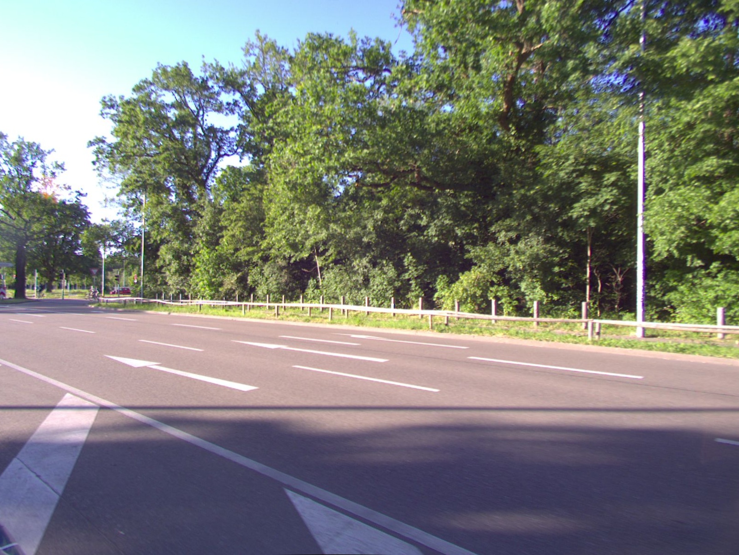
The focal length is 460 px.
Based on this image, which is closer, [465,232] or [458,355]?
[458,355]

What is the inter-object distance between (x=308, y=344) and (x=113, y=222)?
3977cm

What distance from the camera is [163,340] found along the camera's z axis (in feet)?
38.9

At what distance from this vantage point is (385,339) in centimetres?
1336

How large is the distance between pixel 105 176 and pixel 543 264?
132 ft

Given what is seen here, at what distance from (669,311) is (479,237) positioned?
29.2ft

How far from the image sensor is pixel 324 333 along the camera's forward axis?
48.7ft

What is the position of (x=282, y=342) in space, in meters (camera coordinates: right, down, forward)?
(-2.27, 1.62, 11.81)

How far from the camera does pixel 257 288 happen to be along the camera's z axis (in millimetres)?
29196

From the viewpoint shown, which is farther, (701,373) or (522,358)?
(522,358)

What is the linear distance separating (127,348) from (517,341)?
10.1m

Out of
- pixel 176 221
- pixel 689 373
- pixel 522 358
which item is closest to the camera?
pixel 689 373

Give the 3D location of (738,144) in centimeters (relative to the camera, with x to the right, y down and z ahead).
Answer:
(1102, -387, 1465)

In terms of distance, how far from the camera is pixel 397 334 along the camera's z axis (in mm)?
15313

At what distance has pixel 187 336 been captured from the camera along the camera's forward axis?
42.9 ft

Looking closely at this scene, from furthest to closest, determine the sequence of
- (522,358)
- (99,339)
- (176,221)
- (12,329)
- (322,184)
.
(176,221) → (322,184) → (12,329) → (99,339) → (522,358)

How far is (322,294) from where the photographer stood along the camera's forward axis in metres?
26.6

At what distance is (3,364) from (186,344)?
371cm

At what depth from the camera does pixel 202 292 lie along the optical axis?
35.8 m

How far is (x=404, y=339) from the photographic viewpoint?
1370cm

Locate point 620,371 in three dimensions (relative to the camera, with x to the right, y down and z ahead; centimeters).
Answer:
(439, 160, 845)

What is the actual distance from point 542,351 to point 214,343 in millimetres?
8083

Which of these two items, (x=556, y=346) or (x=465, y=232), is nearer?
(x=556, y=346)
